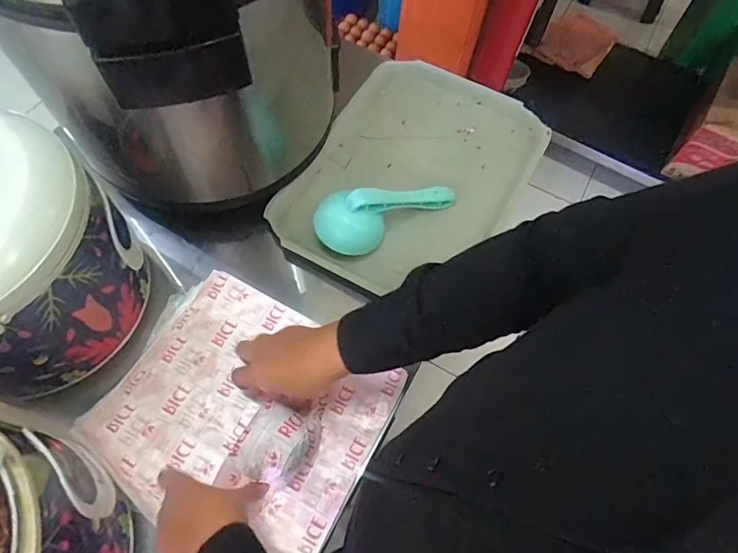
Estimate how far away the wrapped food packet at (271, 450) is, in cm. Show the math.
Edge pixels: (225, 482), (318, 407)
Real size ≈ 13.1 cm
Size in the image = √((318 - 225)² + (482 - 407)²) = 119 px
Focal length ≈ 480 px
Depth = focal length × real size / size in the image = 480 × 13.1 / 119 = 52.8 cm
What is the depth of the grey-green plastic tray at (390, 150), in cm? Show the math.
Edge pixels: (486, 86), (337, 275)
Real size ≈ 35.6 cm
Size in the image = √((486 - 337)² + (275 - 86)²) = 241 px
Depth = focal length × real size / size in the image = 480 × 35.6 / 241 = 70.9 cm
